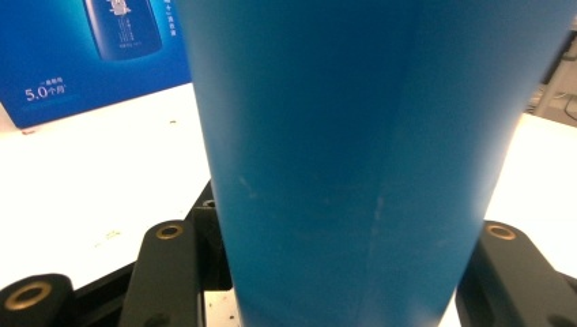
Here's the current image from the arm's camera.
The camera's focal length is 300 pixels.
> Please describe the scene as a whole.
A tapered blue object, resembling a cup, fills the centre of the view, with black gripper parts bearing brass-coloured fittings on both sides of it. Behind it is a bright white surface, on which a blue box printed with a picture of a can or cup and white text stands at the upper left. Part of a cluttered background is visible at the upper right.
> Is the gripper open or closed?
The gripper is open, with its black jaws apart on either side of a blue object.
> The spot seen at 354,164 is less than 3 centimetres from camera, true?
nope
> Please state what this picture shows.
The picture shows a smooth blue, cup-like object very close to the camera, between the black jaws of a gripper above a white surface.
